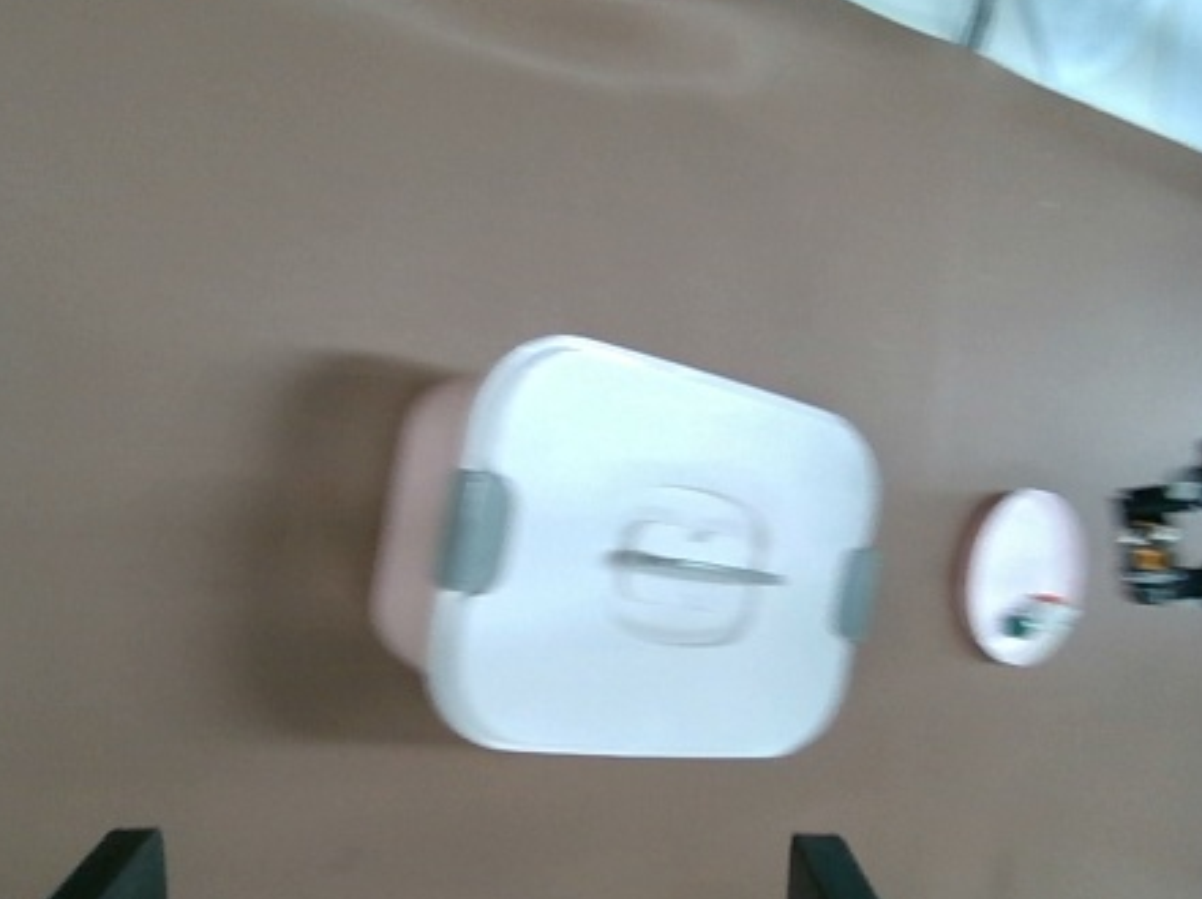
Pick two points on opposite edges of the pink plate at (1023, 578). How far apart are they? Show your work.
Real span ≈ 18.8 cm
Edges: (1012, 666), (1034, 487)
Span in pixels = sqrt((1034 - 1012)^2 + (666 - 487)^2) = 180 px
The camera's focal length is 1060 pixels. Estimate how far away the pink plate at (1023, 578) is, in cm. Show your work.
Depth = focal length * real span / span in pixels = 1060 * 18.8 / 180 = 110.7 cm
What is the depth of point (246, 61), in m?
0.631
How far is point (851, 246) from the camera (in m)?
0.930
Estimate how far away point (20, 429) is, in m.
0.583
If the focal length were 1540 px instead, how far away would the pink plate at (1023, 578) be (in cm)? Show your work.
Depth = focal length * real span / span in pixels = 1540 * 18.8 / 180 = 160.8 cm
